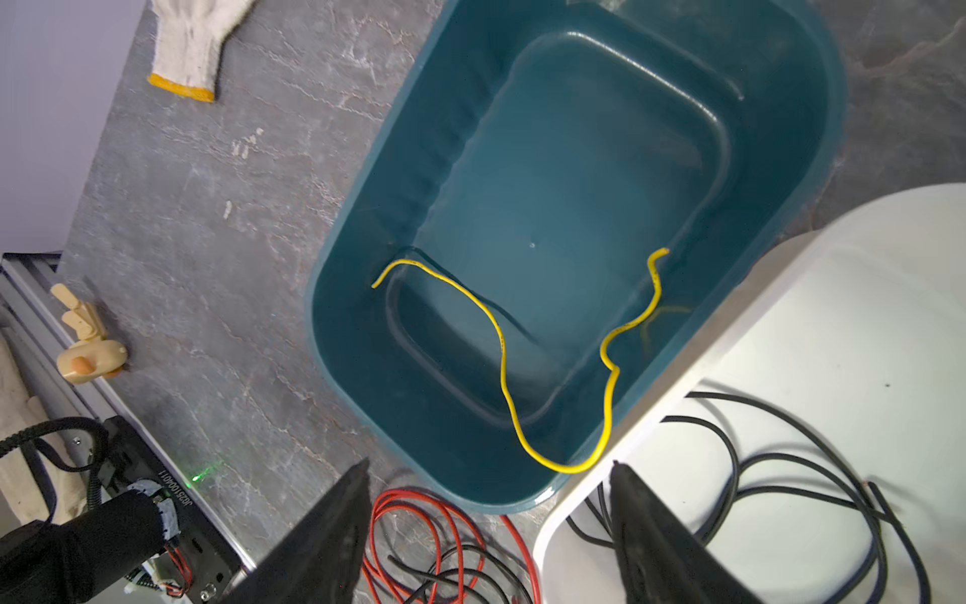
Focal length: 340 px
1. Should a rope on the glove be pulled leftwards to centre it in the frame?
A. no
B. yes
A. no
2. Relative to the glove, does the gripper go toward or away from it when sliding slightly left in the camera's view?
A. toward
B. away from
A. toward
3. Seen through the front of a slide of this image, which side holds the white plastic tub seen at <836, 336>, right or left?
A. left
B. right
B. right
